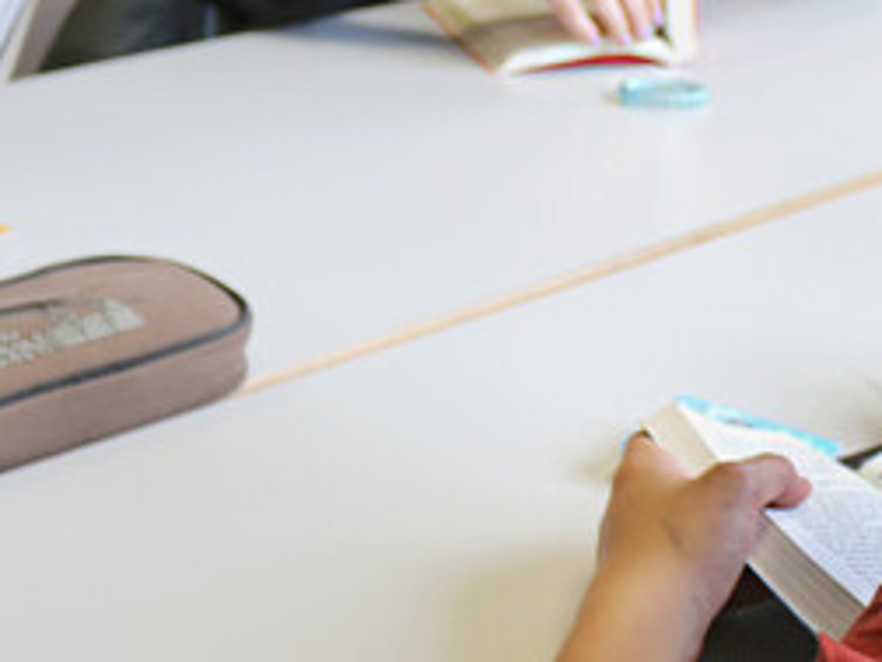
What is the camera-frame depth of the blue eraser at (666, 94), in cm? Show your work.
Edge pixels: (614, 91), (708, 91)
True span across the view ~ 7.6 cm
Span in the image = 708 - 614 = 94 px
Focal length ~ 2210 px
Depth = focal length * true span / span in the image = 2210 * 7.6 / 94 = 178.7 cm
